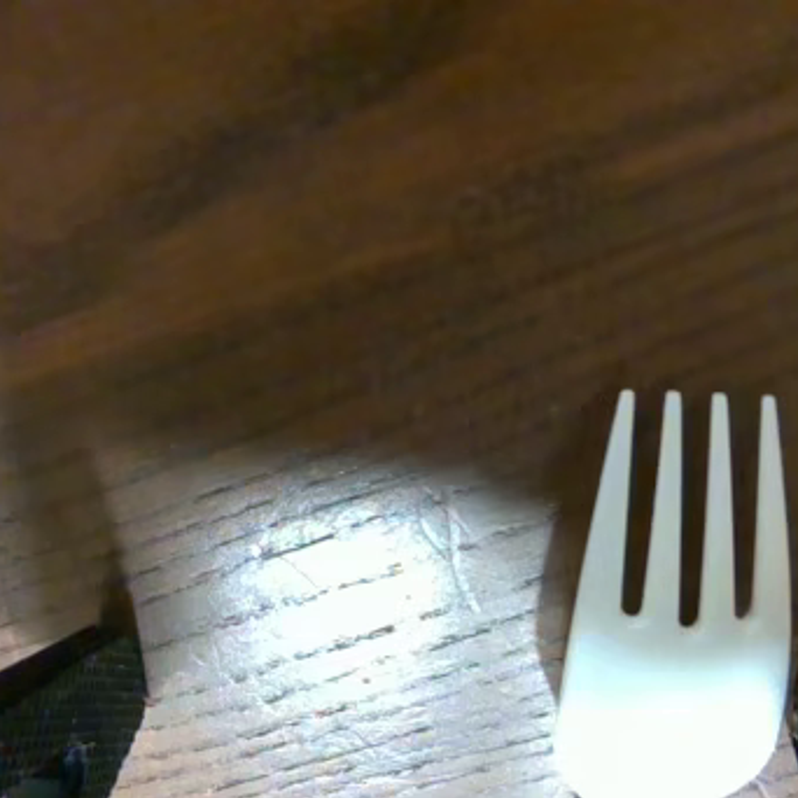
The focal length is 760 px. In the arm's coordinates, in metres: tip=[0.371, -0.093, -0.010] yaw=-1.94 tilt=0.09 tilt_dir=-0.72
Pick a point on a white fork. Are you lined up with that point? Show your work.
White fork: pixel (675, 696)
Going straight down, the gripper lands at: (460, 680)
Error right in the picture ~ 0.026 m
Error up in the picture ~ 0.002 m
Picture right, in the arm's axes = (cos(yaw), sin(yaw)) = (cos(-1.94), sin(-1.94)) = (-0.361, -0.933)
Picture up, in the arm's axes = (-sin(yaw), cos(yaw)) = (0.933, -0.361)
Move = error right * picture right + error up * picture up = 0.026 * (-0.361, -0.933) + 0.002 * (0.933, -0.361) = (-0.008, -0.025) m
Target = tip + move = (0.371, -0.093) + (-0.008, -0.025) = (0.363, -0.118) m
Length of the move = sqrt((-0.008)**2 + (-0.025)**2) = 0.026 m
Lined up (within 0.02 m)? 0.026 >= 0.02, so no
